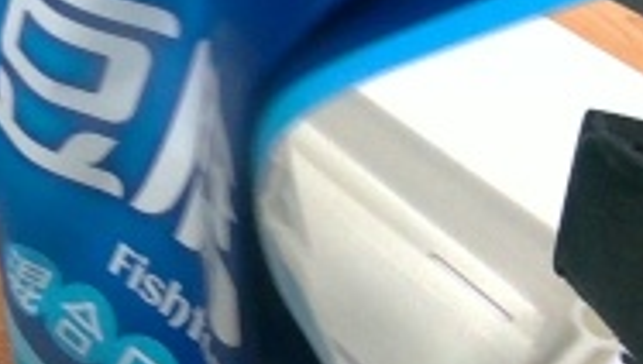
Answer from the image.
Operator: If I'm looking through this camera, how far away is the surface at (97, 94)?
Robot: 115 mm.
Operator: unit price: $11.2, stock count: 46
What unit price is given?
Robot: $11.2
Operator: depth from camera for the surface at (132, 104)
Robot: 114 mm.
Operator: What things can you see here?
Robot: A blue printed packet, a white plastic object, a black part at the right edge and bits of a wood-coloured surface.
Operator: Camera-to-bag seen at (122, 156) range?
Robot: 119 mm.
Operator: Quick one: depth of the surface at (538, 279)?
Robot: 270 mm.
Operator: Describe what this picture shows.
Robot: A close, slightly blurry view of a shiny blue packet with white lettering, next to a white plastic object on a wood-coloured surface, with a black part at the right edge.
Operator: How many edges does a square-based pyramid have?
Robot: 8 edges
